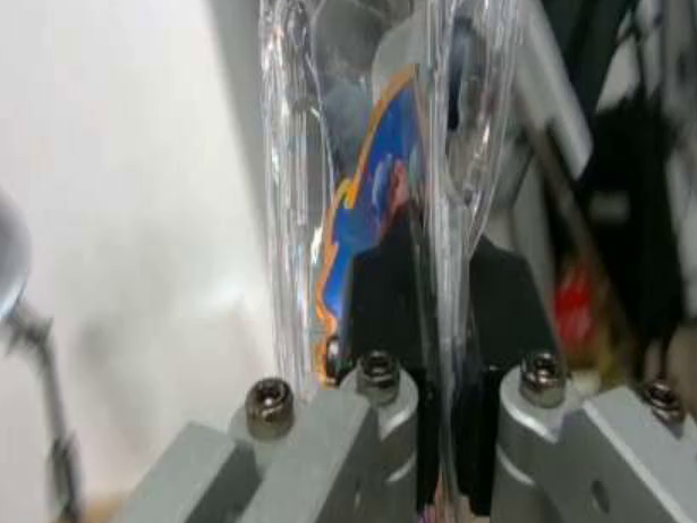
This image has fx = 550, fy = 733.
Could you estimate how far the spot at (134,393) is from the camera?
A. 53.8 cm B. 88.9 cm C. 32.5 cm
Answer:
B.
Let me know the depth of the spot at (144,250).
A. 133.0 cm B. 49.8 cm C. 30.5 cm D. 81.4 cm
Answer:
D.
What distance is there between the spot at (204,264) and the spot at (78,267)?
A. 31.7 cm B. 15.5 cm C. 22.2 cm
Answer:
C.
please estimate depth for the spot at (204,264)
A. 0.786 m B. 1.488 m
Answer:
A.
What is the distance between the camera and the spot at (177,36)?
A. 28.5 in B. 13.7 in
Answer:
A.
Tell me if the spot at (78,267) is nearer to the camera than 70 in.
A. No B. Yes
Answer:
B.
